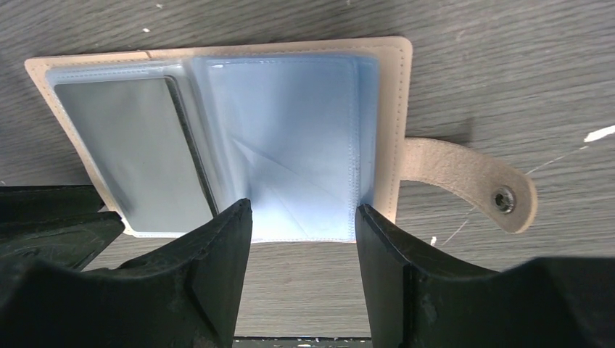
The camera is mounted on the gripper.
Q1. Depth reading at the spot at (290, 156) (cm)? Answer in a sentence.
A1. The spot at (290, 156) has a depth from the camera of 13.7 cm.

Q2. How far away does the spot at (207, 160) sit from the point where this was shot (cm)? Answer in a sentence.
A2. The spot at (207, 160) appears at a camera distance of 14.7 cm.

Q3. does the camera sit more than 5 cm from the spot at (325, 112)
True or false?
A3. true

